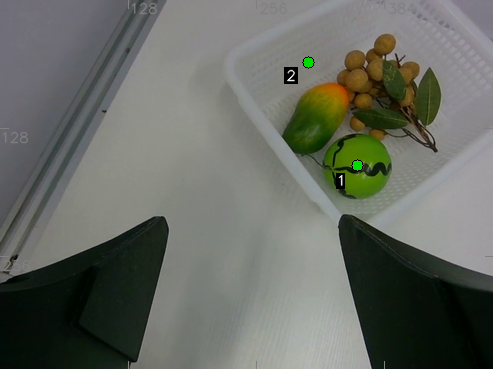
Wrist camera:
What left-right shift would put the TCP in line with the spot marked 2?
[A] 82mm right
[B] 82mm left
A
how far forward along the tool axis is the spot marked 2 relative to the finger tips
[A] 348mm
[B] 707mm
A
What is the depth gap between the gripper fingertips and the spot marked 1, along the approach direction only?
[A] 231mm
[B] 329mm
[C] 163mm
C
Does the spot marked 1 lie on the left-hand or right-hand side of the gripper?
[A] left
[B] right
B
